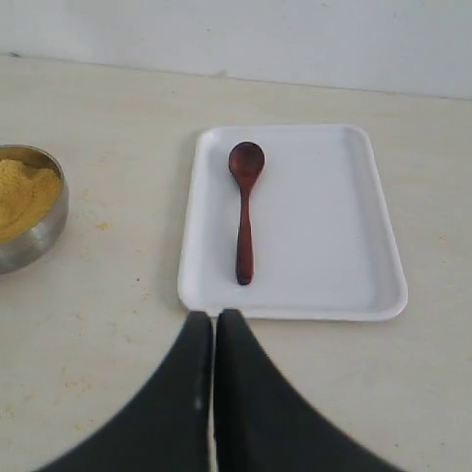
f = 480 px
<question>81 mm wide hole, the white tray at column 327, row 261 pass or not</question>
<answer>No</answer>
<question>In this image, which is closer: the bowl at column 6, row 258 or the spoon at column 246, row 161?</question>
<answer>bowl</answer>
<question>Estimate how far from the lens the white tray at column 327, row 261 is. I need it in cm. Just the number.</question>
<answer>45.0</answer>
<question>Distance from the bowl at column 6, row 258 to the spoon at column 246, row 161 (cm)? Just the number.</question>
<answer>25.8</answer>
